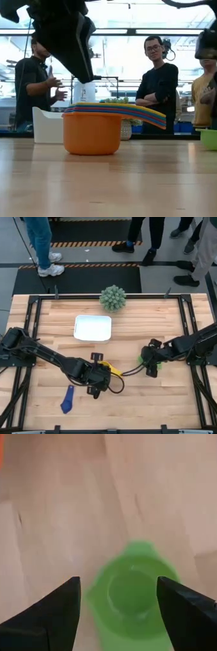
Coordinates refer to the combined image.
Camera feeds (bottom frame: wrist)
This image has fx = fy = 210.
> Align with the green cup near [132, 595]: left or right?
right
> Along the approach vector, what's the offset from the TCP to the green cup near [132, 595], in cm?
3.0 centimetres
